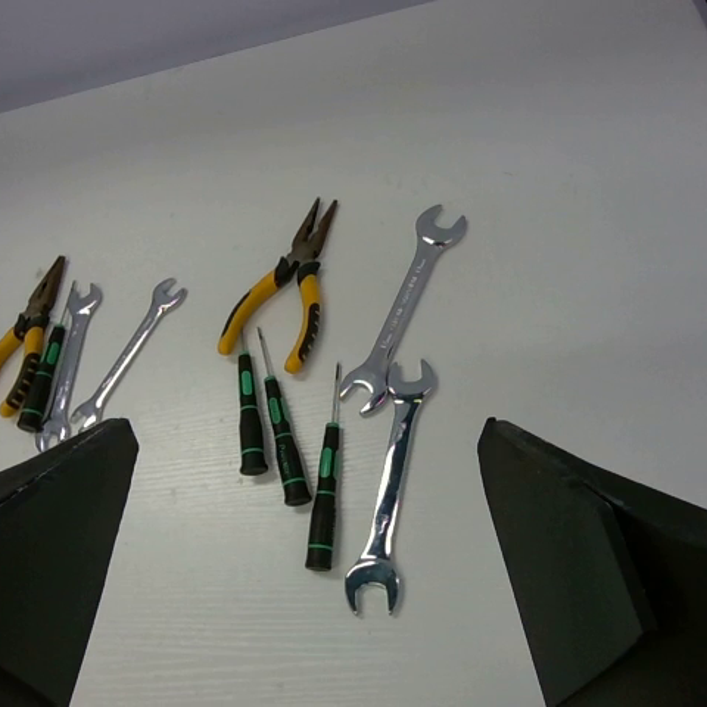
The remaining forward travel before the fingers are even with the large silver wrench seen at <433, 239> is 11.0 in.
The remaining forward travel before the fingers are even with the yellow-and-black long-nose pliers seen at <28, 332> is 10.3 in.
The remaining forward travel before the fingers are even with the small screwdriver seen at <318, 558> is 2.2 in.
To grasp the large silver wrench seen at <433, 239>, the jaws have to slide right.
I need to move sideways to line up with the small screwdriver seen at <318, 558>, and the move is 0.4 in right.
In the left-right direction, the yellow-and-black long-nose pliers seen at <28, 332> is displaced from the claw by 9.6 in left.
